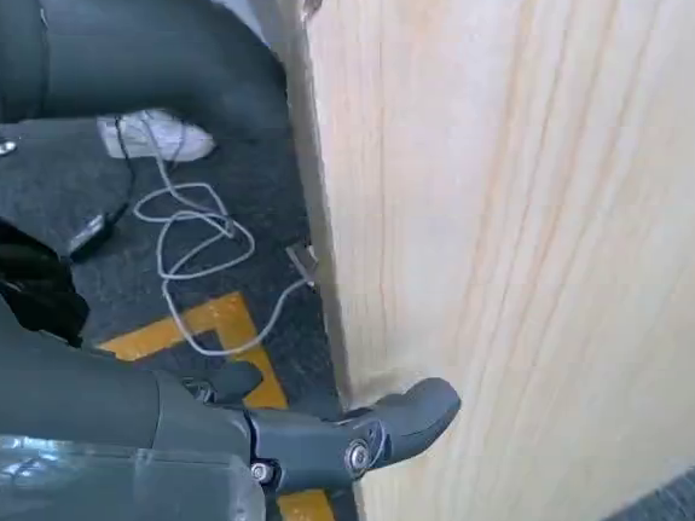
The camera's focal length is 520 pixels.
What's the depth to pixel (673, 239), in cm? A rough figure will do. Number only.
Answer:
21
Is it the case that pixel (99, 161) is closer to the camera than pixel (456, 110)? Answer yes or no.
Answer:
no
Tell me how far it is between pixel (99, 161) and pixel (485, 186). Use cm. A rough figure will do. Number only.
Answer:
129
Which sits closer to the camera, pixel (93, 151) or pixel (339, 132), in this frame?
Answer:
pixel (339, 132)
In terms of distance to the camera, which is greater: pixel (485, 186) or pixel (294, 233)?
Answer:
pixel (294, 233)
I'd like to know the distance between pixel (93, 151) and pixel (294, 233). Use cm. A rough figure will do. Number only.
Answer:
61
